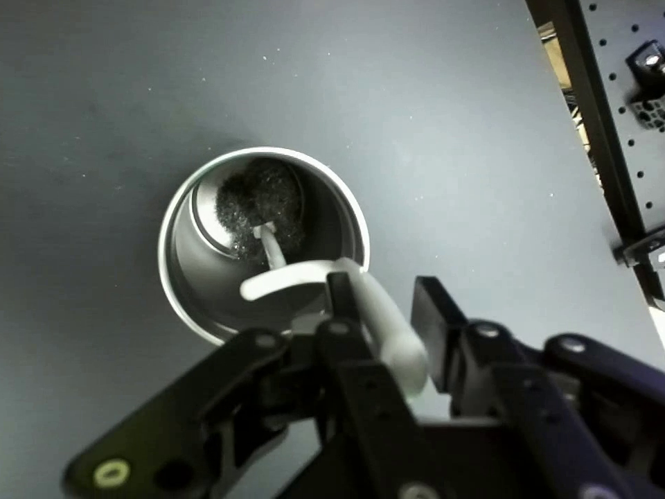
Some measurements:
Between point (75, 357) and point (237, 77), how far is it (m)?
Close to 0.275 metres.
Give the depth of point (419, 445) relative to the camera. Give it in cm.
That's 8.0 centimetres.
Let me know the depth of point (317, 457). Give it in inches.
Around 3.5 inches.
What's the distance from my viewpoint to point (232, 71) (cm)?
40.6 centimetres or so.
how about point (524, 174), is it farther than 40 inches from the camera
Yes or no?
no
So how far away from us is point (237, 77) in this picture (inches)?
Its depth is about 16.0 inches.
